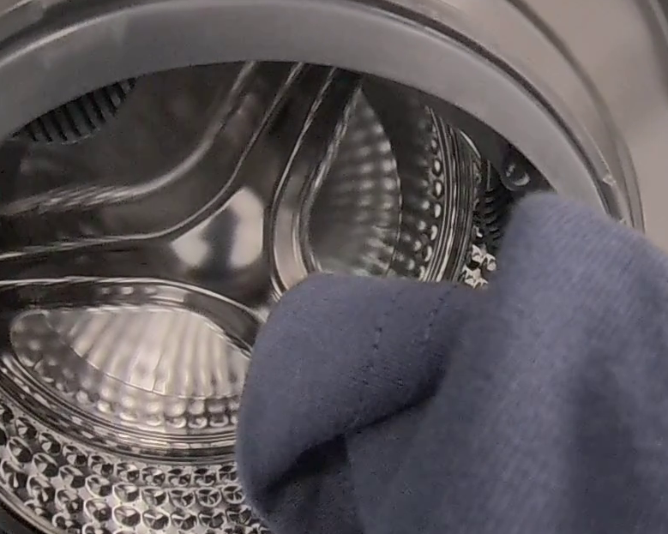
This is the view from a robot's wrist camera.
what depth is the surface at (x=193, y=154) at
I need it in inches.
It's roughly 14.3 inches from the lens.
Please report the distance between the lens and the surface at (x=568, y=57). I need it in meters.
It's about 0.121 meters away.
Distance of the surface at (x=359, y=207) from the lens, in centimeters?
The camera is 43.8 centimeters from the surface at (x=359, y=207).
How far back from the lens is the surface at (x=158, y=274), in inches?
About 15.6 inches from the camera.
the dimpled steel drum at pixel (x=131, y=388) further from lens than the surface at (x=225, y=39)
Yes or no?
yes
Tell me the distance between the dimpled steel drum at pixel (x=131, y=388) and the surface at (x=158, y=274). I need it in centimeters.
Just about 12.0 centimeters.
